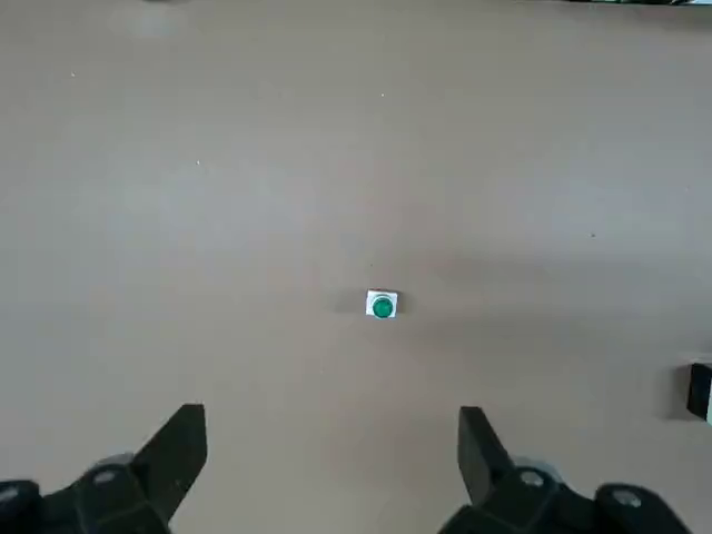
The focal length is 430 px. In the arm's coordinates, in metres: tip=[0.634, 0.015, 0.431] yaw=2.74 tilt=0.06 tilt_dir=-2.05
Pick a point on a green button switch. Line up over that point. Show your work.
Green button switch: pixel (382, 306)
Going straight down, the gripper lands at: (355, 289)
Error right in the picture ≈ 0.032 m
Error up in the picture ≈ -0.015 m
Picture right, in the arm's axes = (cos(yaw), sin(yaw)) = (cos(2.74), sin(2.74)) = (-0.920, 0.391)
Picture up, in the arm's axes = (-sin(yaw), cos(yaw)) = (-0.391, -0.920)
Move = error right × picture right + error up × picture up = 0.032 × (-0.920, 0.391) + (-0.015) × (-0.391, -0.920) = (-0.024, 0.026) m
Target = tip + move = (0.634, 0.015) + (-0.024, 0.026) = (0.610, 0.041) m
Distance to move = √((-0.024)² + 0.026²) = 0.035 m
Already lined up (within 0.02 m)? 0.035 ≥ 0.02, so no
